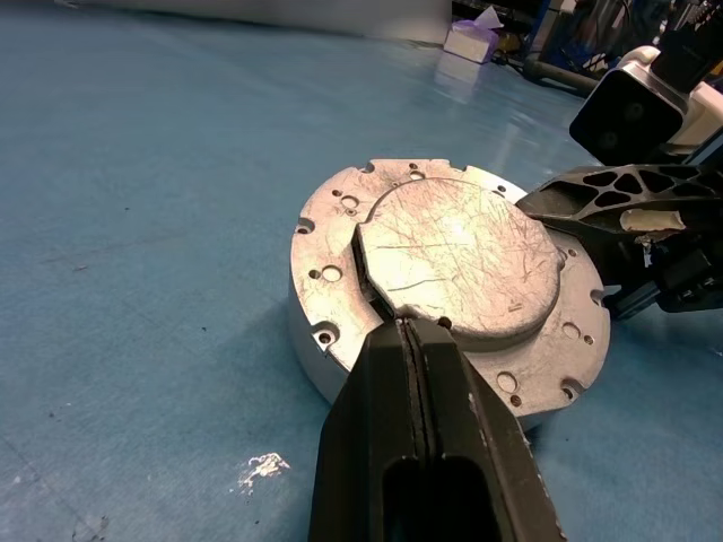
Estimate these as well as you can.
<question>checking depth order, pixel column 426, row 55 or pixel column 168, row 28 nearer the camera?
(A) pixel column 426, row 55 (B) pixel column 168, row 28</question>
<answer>B</answer>
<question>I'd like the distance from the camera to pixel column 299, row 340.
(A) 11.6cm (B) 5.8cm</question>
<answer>A</answer>
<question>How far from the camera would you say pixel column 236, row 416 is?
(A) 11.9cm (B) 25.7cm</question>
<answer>A</answer>
